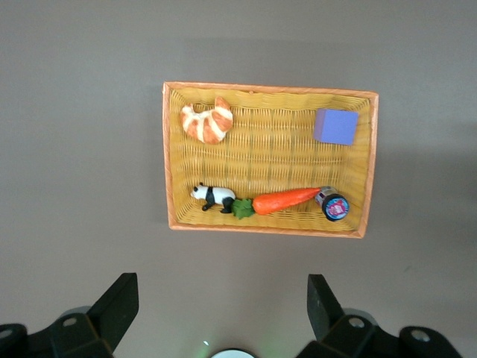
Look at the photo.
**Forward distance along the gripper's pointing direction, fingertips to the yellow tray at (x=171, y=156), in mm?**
Approximately 407 mm.

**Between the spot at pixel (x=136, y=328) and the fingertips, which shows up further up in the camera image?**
The fingertips.

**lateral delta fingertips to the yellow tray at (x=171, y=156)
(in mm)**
Left: 125 mm.

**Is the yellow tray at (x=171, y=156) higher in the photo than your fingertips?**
Yes.

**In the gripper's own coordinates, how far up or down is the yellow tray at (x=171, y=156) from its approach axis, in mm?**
Up: 77 mm.

